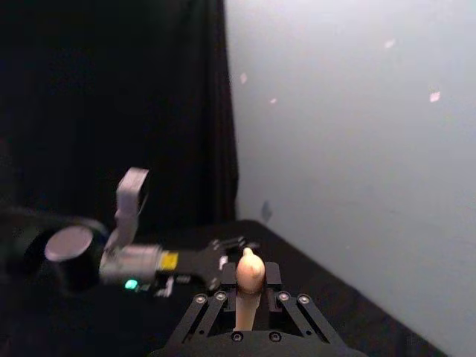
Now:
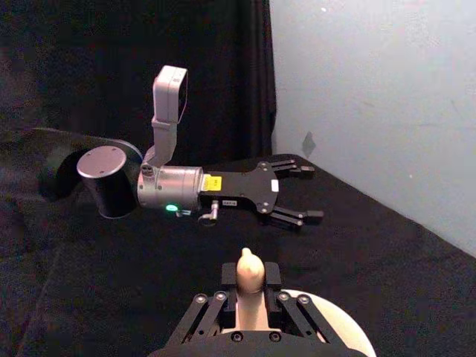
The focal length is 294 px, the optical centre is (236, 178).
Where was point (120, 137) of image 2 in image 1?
[88, 203]
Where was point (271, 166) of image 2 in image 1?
[221, 244]
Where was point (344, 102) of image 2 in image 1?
[294, 178]
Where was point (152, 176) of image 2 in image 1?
[114, 256]
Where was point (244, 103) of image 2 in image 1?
[209, 171]
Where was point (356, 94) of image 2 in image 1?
[302, 172]
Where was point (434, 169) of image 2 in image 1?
[365, 243]
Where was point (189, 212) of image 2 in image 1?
[147, 287]
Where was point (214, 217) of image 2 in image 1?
[168, 294]
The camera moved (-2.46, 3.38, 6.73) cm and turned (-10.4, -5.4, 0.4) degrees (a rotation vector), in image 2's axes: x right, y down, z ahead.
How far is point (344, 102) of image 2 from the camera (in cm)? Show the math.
In image 1: (294, 178)
Lens distortion: small
Corrected for the turn = (294, 178) rotated by (10.4, 5.4, -0.4) degrees = (325, 123)
Disparity in y = 123 - 102 = 21 px
Pixels from centre = 123 - 178 = -55 px
Depth = (focal length * move down - pixels from centre * move ahead) / disparity = (294 * 3.38 - (-55) * 6.73) / 21 = (993.72 - (-370.15)) / 21 = 1363.87 / 21 = 64.9 cm
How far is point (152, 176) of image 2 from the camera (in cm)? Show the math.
In image 1: (114, 256)
Lens distortion: small
Corrected for the turn = (114, 256) rotated by (10.4, 5.4, -0.4) degrees = (149, 200)
Disparity in y = 200 - 176 = 24 px
Pixels from centre = 200 - 178 = 22 px
Depth = (focal length * move down - pixels from centre * move ahead) / disparity = (294 * 3.38 - 22 * 6.73) / 24 = (993.72 - 148.06) / 24 = 845.66 / 24 = 35.2 cm
